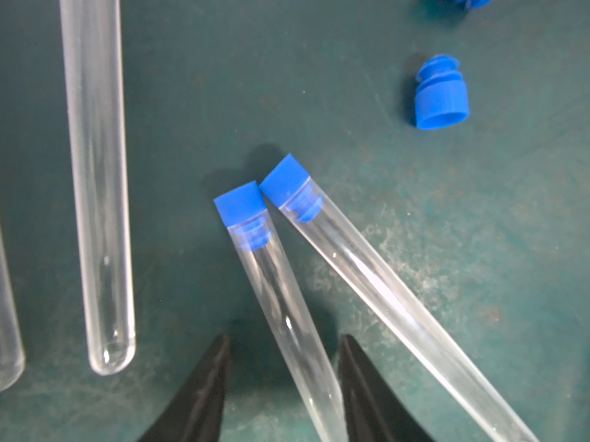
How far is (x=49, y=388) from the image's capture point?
0.088 metres

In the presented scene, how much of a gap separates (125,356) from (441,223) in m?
0.129

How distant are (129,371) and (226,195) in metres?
0.073

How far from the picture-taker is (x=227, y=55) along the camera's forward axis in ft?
0.273

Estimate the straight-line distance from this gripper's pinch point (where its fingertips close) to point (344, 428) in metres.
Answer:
0.040

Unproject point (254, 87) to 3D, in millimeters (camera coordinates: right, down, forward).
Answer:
(-14, -44, 86)

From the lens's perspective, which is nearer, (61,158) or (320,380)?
(61,158)

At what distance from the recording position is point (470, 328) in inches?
4.20

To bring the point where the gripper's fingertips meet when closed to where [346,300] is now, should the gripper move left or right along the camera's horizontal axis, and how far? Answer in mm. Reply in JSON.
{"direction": "right", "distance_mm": 24}

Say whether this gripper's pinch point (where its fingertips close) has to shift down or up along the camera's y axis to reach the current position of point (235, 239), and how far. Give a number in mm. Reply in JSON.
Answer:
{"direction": "up", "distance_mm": 42}

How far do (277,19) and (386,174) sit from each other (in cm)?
6.5

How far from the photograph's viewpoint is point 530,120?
0.326ft

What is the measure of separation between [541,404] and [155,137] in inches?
7.49

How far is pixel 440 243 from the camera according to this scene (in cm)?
10.1

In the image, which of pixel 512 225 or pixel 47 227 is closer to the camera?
pixel 47 227

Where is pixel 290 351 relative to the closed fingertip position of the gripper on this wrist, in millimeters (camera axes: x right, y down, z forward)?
(2, 0, 2)

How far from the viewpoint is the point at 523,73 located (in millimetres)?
97

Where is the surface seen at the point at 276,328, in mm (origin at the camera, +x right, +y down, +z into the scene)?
(-7, 39, 96)

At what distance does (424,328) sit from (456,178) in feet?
0.189

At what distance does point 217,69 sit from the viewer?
0.083 meters

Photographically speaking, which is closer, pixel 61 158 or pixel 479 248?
pixel 61 158

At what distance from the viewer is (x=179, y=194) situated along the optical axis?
0.086 metres

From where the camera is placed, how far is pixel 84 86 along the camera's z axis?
7.8 cm

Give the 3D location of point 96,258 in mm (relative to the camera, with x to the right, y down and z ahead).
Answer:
(-70, 12, 85)
